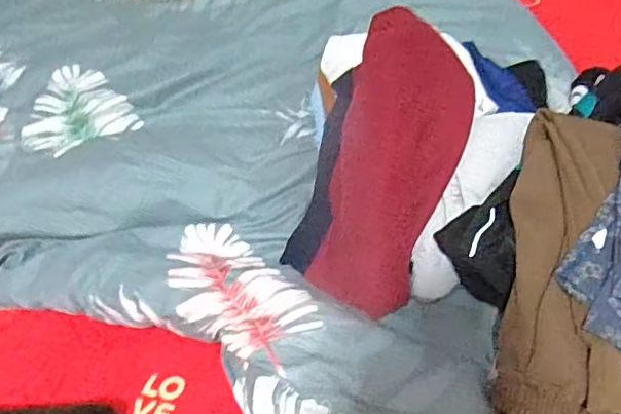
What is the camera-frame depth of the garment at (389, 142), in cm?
73.9
